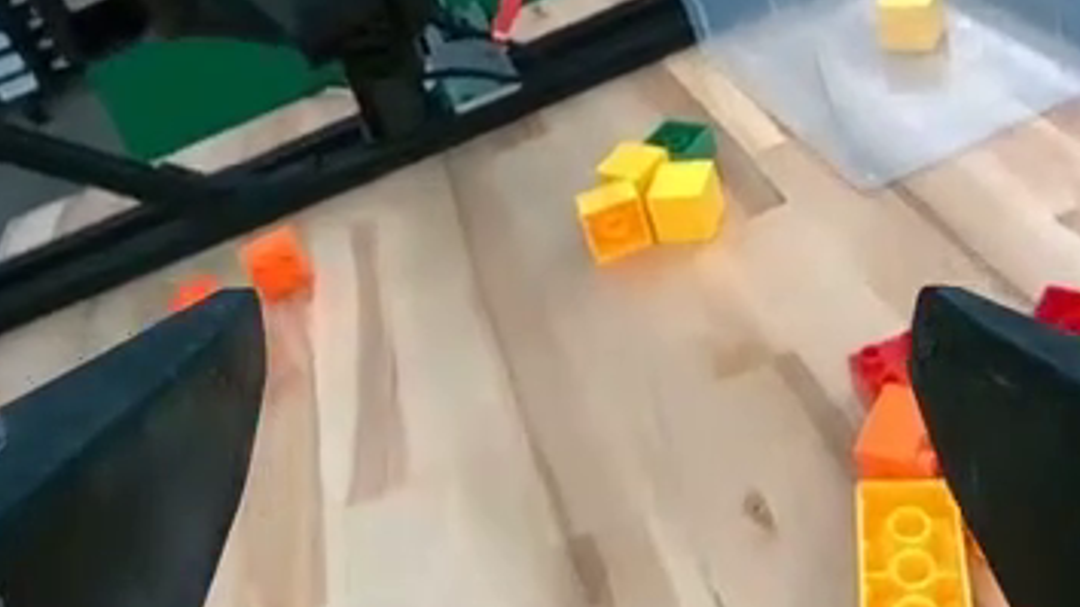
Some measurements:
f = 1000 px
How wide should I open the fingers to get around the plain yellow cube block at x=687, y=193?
~3.7 cm
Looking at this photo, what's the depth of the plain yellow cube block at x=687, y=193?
~50.2 cm
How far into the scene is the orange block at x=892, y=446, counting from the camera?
~33.6 cm
